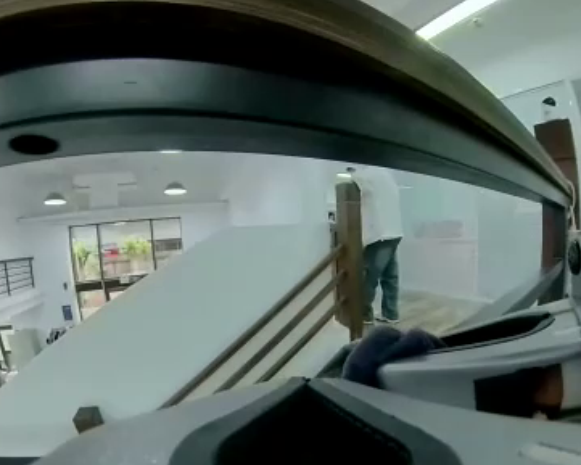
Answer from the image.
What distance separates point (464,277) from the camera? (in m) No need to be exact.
about 2.6 m
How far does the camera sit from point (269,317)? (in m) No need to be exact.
about 1.5 m
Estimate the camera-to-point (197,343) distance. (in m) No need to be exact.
about 1.4 m
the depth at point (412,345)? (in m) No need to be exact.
about 0.1 m
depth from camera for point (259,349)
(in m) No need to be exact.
about 1.5 m
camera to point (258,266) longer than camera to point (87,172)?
no
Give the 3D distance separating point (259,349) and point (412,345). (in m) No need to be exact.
about 1.6 m
